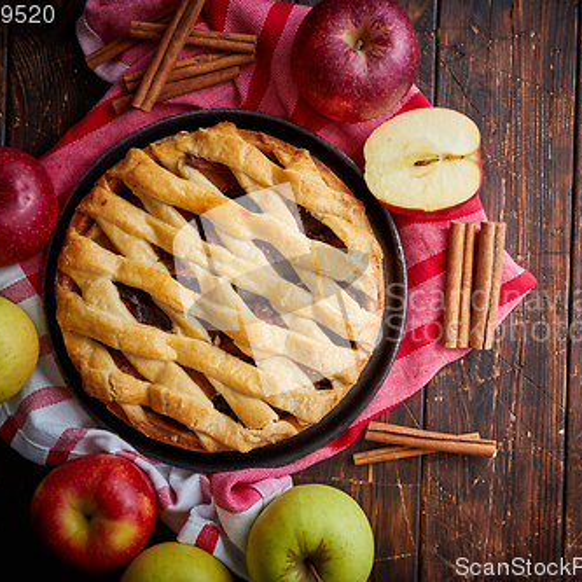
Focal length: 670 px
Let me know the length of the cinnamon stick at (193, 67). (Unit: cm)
8.5 cm
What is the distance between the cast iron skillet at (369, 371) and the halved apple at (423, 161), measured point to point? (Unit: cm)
13.8 cm
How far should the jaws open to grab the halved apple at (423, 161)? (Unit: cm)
7.4 cm
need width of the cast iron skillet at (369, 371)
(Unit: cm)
23.1 cm
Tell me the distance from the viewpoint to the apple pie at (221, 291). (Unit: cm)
39.3 cm
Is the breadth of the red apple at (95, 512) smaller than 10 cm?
yes
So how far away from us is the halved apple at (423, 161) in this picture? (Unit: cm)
42.5 cm
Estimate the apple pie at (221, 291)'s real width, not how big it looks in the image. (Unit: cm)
19.3 cm
